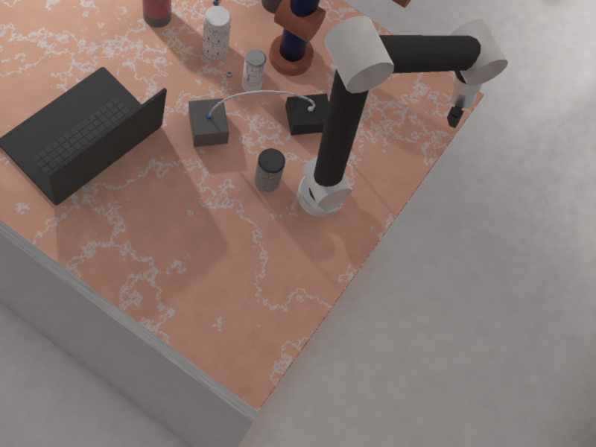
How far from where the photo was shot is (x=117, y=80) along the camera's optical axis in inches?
81.50

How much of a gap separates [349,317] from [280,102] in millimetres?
843

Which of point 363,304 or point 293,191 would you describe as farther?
point 363,304

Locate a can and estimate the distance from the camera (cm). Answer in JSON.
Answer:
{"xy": [269, 170], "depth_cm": 191.4}

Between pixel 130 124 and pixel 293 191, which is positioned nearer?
pixel 130 124

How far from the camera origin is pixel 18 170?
1957mm

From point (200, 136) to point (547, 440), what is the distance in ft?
4.94

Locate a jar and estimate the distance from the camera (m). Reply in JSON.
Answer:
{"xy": [216, 32], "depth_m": 2.024}

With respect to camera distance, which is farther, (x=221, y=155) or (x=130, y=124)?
(x=221, y=155)

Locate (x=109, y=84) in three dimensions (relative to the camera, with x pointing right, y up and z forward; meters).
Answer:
(-0.482, 0.356, 2.063)

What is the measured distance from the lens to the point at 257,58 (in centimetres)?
200.9

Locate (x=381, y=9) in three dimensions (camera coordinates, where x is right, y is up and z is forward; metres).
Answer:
(0.322, 0.829, 3.115)

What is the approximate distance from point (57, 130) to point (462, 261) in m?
1.44

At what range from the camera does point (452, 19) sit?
314.3 centimetres

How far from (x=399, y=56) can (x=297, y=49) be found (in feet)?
2.25

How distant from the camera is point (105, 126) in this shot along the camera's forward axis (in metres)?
2.02

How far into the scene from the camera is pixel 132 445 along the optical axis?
7.898ft

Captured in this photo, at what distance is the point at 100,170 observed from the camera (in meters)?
1.97

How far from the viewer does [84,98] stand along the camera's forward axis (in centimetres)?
203.9
